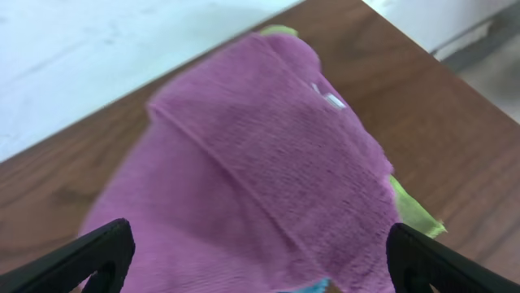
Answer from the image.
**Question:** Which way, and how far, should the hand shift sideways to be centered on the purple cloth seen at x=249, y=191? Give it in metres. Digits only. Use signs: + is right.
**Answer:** -0.005

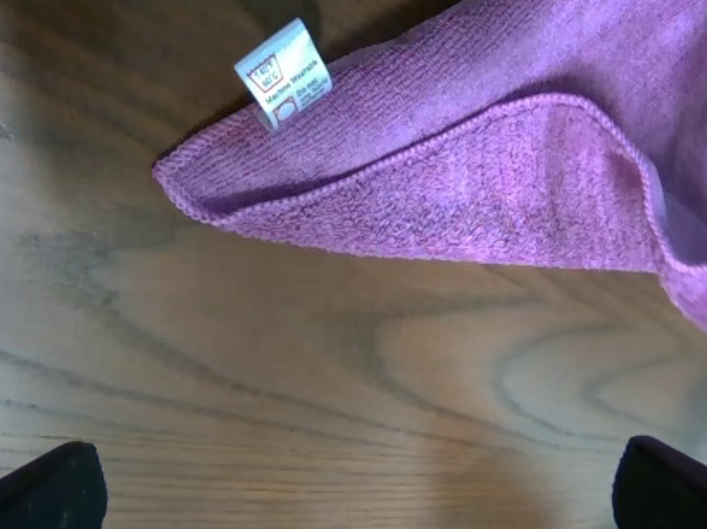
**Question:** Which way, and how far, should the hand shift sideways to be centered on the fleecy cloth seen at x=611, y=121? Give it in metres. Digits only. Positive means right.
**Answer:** +0.108

